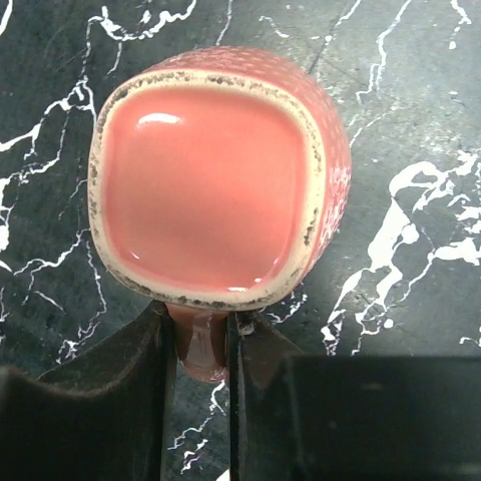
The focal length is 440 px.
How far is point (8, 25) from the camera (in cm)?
18.3
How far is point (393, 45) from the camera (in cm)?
17.0
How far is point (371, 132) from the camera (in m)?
0.18
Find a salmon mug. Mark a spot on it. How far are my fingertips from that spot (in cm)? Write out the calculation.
Where the fingertips would meet: at (201, 296), depth ≈ 14.9 cm
Salmon mug: at (218, 162), depth ≈ 8.6 cm
Forward = object depth - fingertip depth = 8.6 - 14.9 = -6.3 cm
Right of the fingertips ≈ 0.7 cm
Down from the fingertips ≈ -3.4 cm
Total distance = √(forward² + right² + down²) = √((-6.3)² + 0.7² + (-3.4)²) = 7.2 cm
